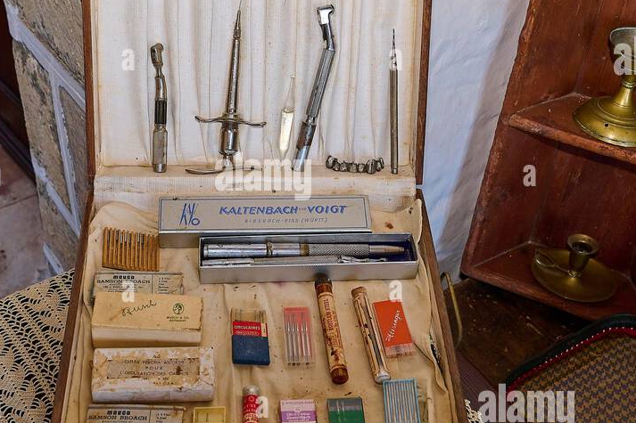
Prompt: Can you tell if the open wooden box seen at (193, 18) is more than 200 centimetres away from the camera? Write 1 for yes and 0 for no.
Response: 0

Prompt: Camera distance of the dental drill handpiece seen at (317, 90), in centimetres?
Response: 98.7

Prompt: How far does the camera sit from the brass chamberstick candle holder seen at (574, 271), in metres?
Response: 1.208

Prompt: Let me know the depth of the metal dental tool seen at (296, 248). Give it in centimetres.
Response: 96.8

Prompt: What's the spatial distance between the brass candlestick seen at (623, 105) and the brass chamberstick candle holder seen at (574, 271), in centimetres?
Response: 19.2

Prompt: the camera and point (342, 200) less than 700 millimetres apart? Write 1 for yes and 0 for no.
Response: 0

